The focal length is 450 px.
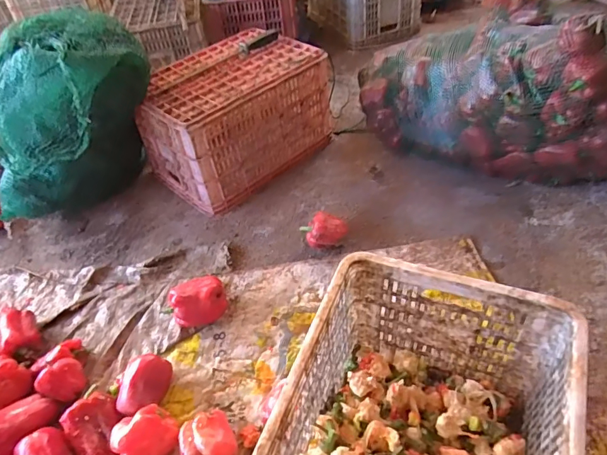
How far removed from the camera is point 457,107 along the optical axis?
1.23m

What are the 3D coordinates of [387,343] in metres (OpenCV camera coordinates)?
(0.163, 0.225, 0.879)

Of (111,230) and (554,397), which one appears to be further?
(111,230)

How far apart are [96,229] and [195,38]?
863 millimetres

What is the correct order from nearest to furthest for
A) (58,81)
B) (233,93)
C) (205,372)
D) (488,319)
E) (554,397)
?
1. (554,397)
2. (488,319)
3. (205,372)
4. (58,81)
5. (233,93)

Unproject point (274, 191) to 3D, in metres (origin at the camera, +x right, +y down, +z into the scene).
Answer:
(-0.086, -0.104, 1.328)

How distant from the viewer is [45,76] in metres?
1.04

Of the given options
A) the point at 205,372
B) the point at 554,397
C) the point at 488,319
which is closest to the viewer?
the point at 554,397

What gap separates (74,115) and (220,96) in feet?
1.16

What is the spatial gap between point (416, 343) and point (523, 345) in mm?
187

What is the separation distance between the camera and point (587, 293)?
995mm

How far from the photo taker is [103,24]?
1.13m

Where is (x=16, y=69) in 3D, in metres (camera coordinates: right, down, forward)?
(-0.662, -0.364, 1.047)

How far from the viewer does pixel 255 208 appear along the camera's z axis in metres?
1.28

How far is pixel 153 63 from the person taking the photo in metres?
1.71

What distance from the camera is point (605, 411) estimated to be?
2.669 ft

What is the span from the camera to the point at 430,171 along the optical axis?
1340mm

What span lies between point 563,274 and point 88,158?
4.083ft

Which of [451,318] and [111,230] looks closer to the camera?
[451,318]

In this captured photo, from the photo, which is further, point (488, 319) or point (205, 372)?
point (205, 372)

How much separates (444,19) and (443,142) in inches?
46.35

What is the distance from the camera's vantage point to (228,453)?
2.495 feet

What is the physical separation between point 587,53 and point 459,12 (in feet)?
4.74
